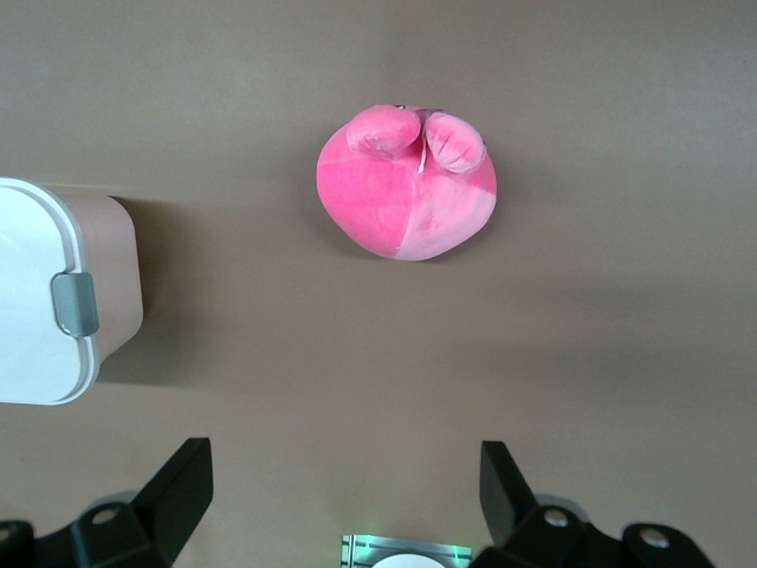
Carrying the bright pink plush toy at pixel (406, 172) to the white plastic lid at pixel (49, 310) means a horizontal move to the left in the frame.
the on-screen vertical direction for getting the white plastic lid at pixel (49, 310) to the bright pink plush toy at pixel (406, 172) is up
